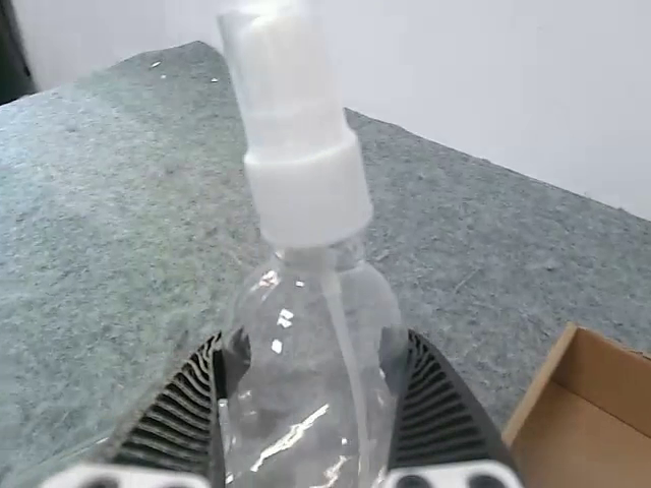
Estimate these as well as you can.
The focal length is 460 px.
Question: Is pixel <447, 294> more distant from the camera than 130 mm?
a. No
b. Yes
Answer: b

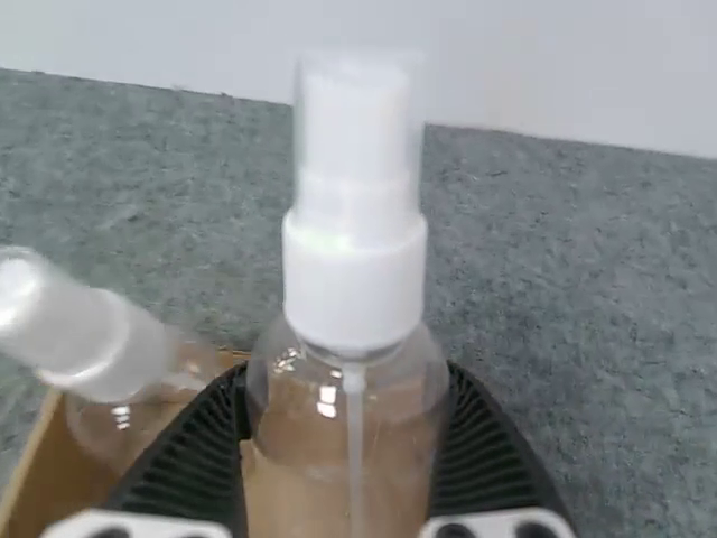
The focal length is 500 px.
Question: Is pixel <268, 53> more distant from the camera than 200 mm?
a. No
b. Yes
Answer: b

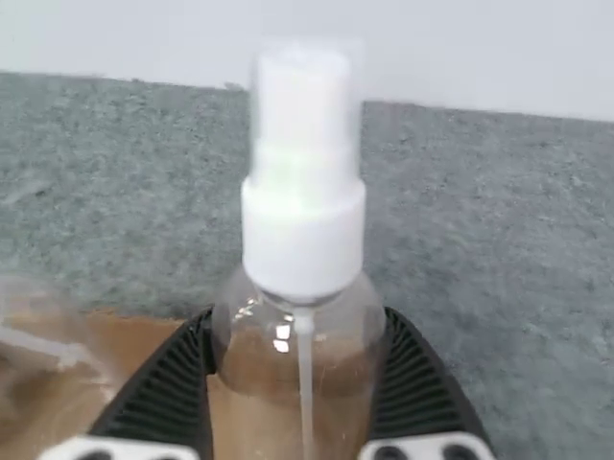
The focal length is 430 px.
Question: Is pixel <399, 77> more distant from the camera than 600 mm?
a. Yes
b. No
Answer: b

